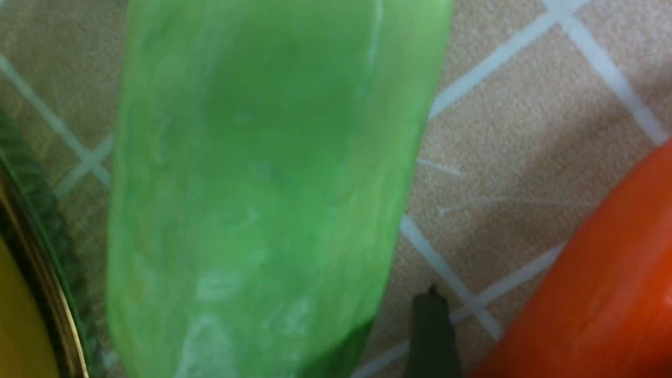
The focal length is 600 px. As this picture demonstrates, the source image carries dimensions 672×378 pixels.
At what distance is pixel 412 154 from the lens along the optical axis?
107mm

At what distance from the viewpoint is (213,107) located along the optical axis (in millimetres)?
92

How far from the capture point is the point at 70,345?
136mm

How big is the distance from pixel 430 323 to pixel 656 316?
0.120 ft

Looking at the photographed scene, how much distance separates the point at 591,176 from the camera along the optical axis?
117 mm

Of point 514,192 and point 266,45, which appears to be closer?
point 266,45

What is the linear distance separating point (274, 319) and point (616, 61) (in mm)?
78

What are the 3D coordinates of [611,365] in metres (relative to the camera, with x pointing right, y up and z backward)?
(0.043, -0.027, -0.094)

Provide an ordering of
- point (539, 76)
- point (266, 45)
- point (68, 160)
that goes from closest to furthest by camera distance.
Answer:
1. point (266, 45)
2. point (539, 76)
3. point (68, 160)

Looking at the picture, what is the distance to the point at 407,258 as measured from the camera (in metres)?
0.131

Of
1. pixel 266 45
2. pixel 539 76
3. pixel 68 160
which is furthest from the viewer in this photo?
pixel 68 160

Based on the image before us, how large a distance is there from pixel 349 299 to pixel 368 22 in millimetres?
48

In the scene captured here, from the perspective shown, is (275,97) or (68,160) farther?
(68,160)

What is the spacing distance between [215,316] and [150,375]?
20mm

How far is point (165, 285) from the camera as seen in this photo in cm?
10.2

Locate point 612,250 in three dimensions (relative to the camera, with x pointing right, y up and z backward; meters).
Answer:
(0.044, -0.010, -0.096)

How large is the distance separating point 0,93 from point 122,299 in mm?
65

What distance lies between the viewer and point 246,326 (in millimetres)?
103

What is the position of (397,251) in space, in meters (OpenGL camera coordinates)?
(0.014, -0.014, -0.131)

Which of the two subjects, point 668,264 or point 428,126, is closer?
point 668,264

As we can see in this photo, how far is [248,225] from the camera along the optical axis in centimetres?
9.6

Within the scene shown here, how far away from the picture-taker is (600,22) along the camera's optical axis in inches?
4.34
